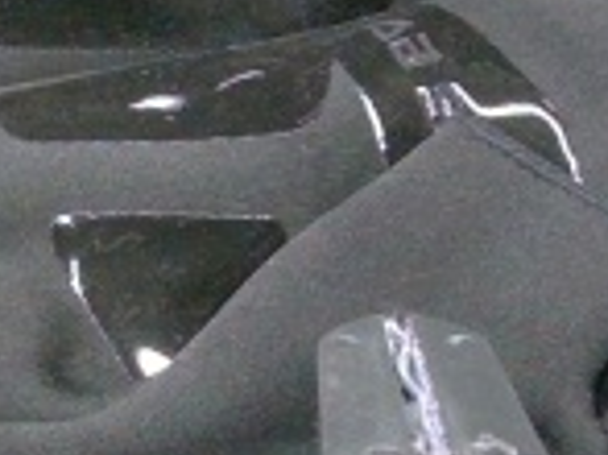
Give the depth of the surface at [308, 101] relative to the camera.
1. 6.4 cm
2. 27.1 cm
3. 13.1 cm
3

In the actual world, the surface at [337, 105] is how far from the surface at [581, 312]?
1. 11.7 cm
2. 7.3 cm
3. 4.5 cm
3

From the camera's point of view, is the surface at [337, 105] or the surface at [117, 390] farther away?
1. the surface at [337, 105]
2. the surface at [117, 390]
1

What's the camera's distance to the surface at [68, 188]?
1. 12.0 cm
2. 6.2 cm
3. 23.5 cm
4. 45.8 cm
1

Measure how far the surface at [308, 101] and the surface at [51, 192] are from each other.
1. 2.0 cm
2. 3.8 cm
2

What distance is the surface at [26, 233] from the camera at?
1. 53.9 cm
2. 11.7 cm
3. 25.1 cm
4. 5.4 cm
2

